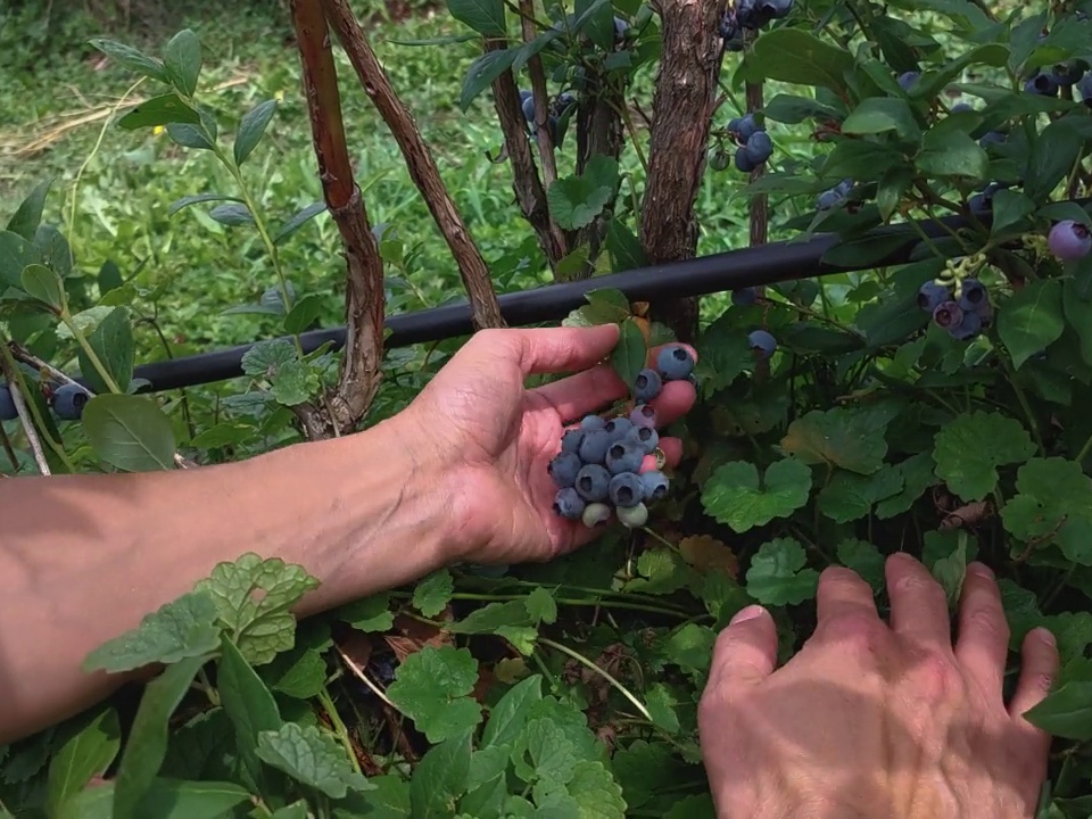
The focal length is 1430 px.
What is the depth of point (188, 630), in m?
0.591
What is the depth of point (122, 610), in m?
0.667
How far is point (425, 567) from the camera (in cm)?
76.4
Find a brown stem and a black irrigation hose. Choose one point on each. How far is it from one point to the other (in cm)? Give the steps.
Brown stem: at (527, 165), depth ≈ 86.9 cm
Black irrigation hose: at (659, 281), depth ≈ 79.7 cm
Offset in the image plane ≈ 10.8 cm
Depth offset = 86.9 - 79.7 = 7.2 cm
Total distance = sqrt(offset in the image plane^2 + depth offset^2) = sqrt(10.8^2 + 7.2^2) = 13.0 cm
